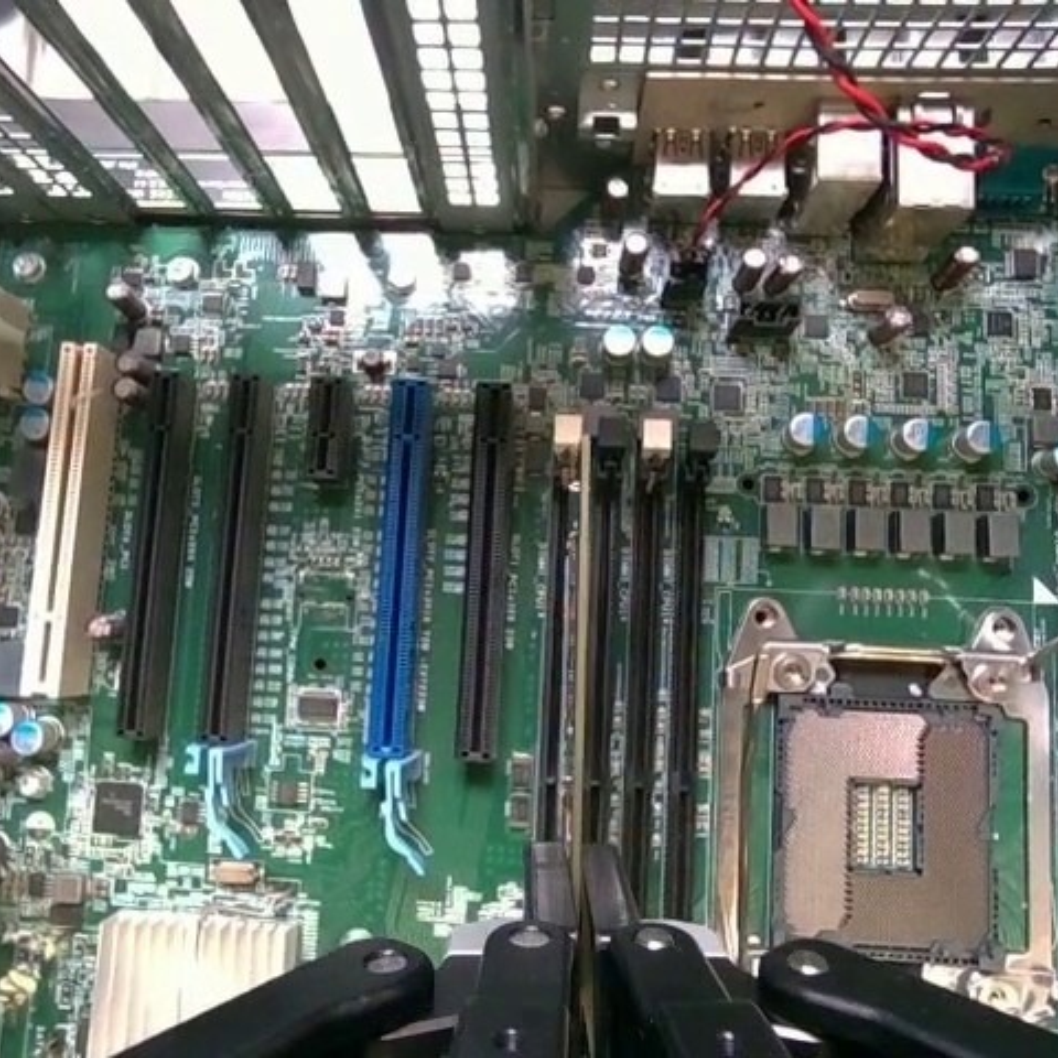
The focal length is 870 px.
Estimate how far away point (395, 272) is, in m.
0.226
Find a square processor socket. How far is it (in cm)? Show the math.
Pixel: (884, 799)
Opposite edges: (781, 827), (986, 831)
Apparent size = sqrt((986 - 781)^2 + (831 - 827)^2) = 205 px
Real size: about 4.7 cm
Depth = focal length * real size / apparent size = 870 * 4.7 / 205 = 19.9 cm
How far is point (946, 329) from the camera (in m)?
0.216
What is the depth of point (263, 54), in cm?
16.2
